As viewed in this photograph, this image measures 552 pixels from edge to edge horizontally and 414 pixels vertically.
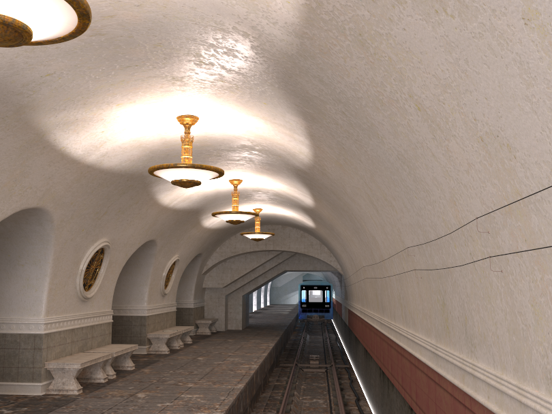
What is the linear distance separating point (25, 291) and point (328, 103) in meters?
6.77

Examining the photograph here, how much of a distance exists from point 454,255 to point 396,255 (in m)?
2.94

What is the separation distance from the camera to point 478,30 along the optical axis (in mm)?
2448

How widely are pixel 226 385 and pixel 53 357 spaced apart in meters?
3.02

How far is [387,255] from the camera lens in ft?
27.1

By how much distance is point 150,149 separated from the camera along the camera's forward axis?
30.6 feet

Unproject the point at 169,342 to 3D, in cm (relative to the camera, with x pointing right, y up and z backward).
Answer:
(-300, -380, -1685)

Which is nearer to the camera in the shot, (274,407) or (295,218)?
(274,407)

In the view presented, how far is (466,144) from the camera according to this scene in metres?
3.28

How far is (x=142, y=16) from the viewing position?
506cm

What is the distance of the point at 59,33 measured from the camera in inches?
137

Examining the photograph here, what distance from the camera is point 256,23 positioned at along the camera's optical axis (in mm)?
4586

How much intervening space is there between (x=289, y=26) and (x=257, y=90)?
210cm

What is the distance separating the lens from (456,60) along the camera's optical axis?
9.20ft

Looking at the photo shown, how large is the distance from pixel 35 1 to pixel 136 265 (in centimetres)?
1301

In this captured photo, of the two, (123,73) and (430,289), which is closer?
(430,289)

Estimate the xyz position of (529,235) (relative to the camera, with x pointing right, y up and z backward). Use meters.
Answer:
(1.21, -0.14, -2.92)

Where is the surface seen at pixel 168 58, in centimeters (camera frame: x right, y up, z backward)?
(-106, 147, -598)

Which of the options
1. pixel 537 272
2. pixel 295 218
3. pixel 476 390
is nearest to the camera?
pixel 537 272

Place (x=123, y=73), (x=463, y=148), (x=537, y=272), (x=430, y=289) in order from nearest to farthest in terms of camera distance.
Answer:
(x=537, y=272) → (x=463, y=148) → (x=430, y=289) → (x=123, y=73)

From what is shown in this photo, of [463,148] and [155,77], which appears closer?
[463,148]

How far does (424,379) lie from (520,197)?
4.15 meters

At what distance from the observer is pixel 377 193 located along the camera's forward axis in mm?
6606
